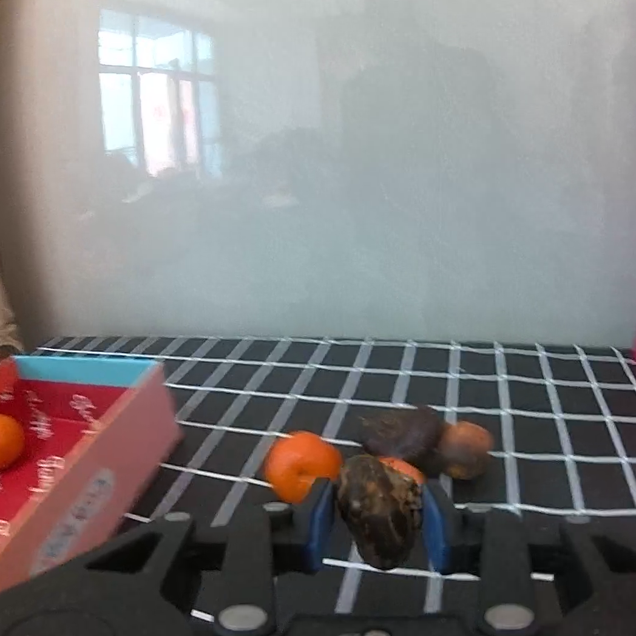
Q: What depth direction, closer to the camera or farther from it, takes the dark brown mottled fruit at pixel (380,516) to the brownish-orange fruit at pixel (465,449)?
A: farther
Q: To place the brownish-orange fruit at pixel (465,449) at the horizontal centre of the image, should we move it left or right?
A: left
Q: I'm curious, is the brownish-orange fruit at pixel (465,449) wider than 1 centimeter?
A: yes
